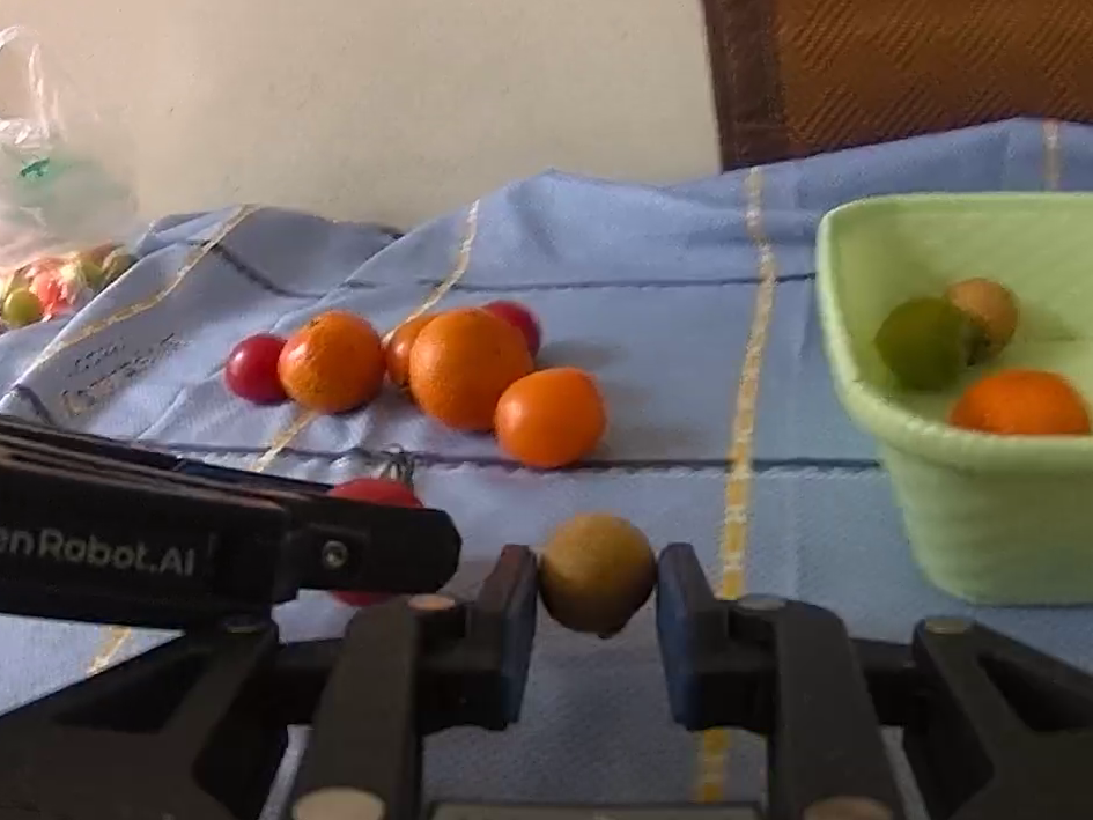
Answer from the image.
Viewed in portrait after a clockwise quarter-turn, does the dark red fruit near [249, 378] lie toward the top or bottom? top
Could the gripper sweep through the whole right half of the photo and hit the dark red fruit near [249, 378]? no
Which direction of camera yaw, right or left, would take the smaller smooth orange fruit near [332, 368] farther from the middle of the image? right
